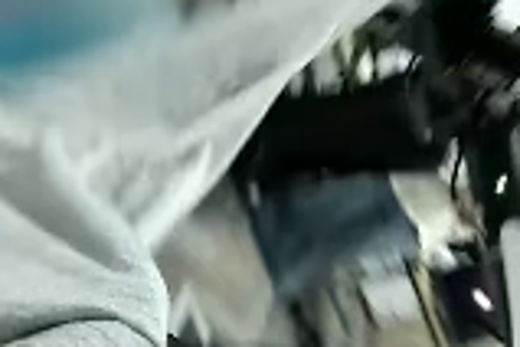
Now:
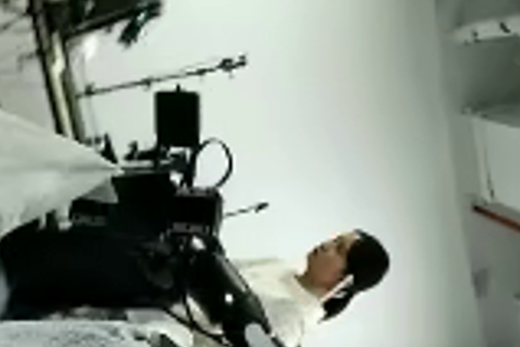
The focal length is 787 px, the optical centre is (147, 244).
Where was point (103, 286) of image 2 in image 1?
[355, 155]
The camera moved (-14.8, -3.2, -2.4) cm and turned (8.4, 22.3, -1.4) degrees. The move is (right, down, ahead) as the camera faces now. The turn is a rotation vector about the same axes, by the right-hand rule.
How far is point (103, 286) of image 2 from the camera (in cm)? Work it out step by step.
Match in image 1: (355, 155)
Lens distortion: small
With the camera's turn undone = (355, 155) rotated by (-8.4, -22.3, 1.4) degrees = (43, 274)
Shift in x = 43 - 103 = -60 px
Pixels from centre = 43 - 147 = -104 px
Depth = (focal length * move right - pixels from centre * move ahead) / shift = (787 * (-14.8) - (-104) * (-2.4)) / (-60) = (-11647.6 - 249.6) / (-60) = -11897.2 / (-60) = 198.3 cm
